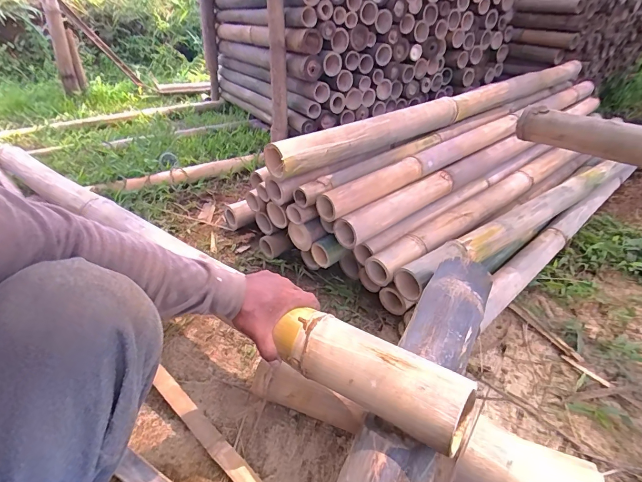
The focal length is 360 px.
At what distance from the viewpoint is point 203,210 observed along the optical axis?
1163mm

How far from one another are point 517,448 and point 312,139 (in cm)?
60.3

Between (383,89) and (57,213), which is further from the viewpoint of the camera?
(383,89)

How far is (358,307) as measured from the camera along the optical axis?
827mm

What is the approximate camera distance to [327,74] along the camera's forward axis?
1.388 meters

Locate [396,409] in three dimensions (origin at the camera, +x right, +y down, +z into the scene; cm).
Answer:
(8.3, 18.6, 39.6)

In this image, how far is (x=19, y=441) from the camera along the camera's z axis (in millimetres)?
244

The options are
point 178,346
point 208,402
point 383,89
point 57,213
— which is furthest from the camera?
point 383,89

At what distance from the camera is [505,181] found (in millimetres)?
1073

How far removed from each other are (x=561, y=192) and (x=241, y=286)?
37.80 inches

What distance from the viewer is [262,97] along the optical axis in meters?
1.827

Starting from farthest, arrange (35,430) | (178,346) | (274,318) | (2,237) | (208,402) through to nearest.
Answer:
(178,346) → (208,402) → (274,318) → (2,237) → (35,430)

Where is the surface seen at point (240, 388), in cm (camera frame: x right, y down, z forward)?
(-14.5, 26.5, 64.4)

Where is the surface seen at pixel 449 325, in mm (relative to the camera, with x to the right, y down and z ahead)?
(189, 125, 529)

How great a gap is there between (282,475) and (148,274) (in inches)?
14.61

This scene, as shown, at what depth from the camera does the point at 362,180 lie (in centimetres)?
75.1

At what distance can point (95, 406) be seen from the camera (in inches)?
10.81

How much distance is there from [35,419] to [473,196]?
1004mm

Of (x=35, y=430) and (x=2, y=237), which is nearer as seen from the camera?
(x=35, y=430)

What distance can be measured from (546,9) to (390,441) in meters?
2.342

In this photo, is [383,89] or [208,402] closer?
[208,402]

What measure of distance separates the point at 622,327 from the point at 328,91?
1190 millimetres

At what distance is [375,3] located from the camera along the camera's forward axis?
1.333 m
